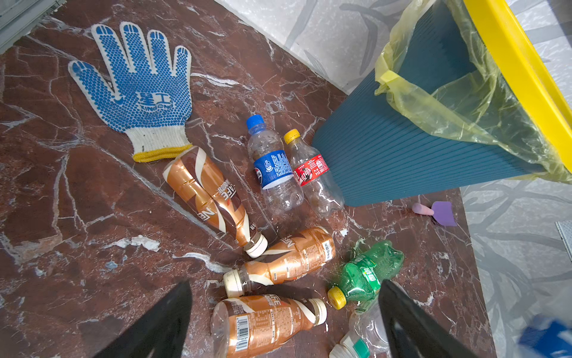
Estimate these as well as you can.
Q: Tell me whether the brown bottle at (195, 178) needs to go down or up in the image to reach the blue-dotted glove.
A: up
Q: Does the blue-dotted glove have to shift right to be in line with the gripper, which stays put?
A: yes
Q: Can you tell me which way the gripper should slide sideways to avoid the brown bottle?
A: right
